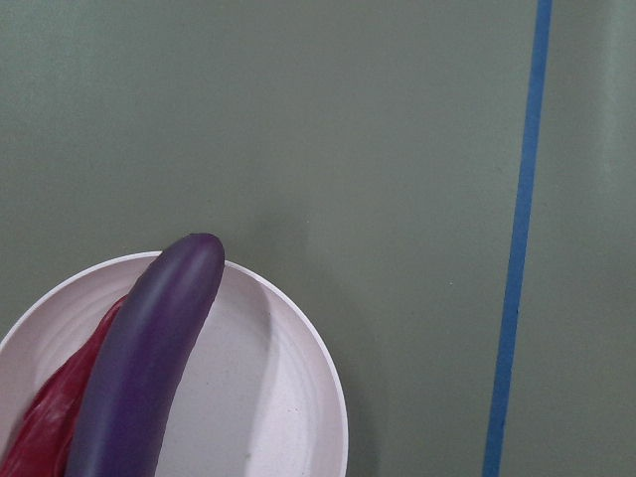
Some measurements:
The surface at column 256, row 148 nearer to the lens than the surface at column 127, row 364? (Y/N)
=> N.
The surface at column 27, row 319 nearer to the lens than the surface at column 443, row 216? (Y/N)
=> Y.
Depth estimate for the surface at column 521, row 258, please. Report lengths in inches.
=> 11.7
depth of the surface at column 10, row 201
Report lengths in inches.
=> 11.5
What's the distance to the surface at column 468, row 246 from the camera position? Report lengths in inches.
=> 11.7
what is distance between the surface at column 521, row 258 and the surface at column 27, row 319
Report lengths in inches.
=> 11.6
